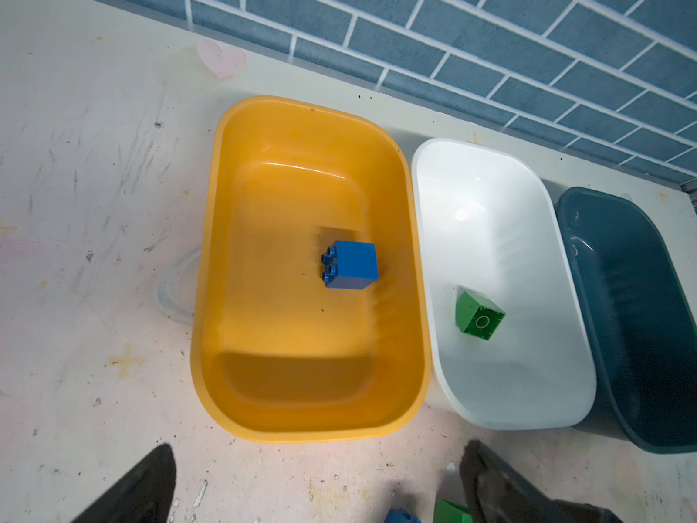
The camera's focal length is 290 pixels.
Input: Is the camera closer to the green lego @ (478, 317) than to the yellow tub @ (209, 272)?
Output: No.
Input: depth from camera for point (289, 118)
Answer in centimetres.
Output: Around 26.1cm.
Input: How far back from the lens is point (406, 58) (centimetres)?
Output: Around 40.4cm.
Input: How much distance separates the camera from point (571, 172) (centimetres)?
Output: Around 48.8cm.
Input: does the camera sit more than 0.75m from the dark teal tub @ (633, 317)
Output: No.
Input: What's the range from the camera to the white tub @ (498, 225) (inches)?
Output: Around 14.5in.
